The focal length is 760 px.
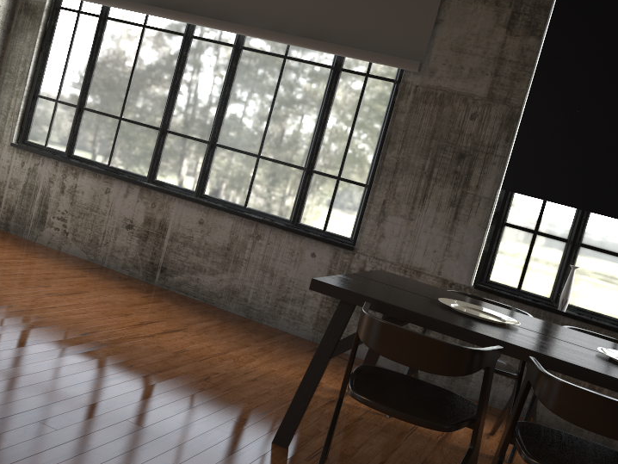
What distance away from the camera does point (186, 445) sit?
4.12 metres

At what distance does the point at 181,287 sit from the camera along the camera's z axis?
7931 mm

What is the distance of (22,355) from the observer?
480cm

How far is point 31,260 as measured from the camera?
758cm

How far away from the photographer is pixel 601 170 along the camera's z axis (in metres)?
6.58

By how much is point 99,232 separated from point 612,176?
5.20 meters

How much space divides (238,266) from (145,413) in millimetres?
3387

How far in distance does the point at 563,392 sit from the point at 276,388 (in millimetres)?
2570

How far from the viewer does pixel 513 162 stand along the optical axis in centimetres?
683

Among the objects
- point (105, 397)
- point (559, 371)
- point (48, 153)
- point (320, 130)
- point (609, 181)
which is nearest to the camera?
point (559, 371)

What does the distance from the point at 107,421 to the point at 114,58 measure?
5260 millimetres

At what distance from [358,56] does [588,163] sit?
90.1 inches

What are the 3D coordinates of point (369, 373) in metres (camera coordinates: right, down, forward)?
(0.34, 0.79, 4.30)

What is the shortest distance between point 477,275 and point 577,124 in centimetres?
159

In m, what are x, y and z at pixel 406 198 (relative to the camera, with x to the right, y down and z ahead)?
(0.91, -0.31, 7.14)

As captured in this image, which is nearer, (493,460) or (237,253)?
(493,460)

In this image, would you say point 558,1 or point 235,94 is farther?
point 235,94

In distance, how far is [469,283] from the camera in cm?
693

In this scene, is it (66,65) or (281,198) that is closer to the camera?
(281,198)

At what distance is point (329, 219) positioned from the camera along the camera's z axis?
295 inches

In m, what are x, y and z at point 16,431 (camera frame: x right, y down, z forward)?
(-1.42, 0.97, 3.72)

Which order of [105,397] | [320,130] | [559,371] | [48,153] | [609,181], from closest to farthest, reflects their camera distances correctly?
[559,371]
[105,397]
[609,181]
[320,130]
[48,153]

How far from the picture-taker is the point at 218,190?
792 cm
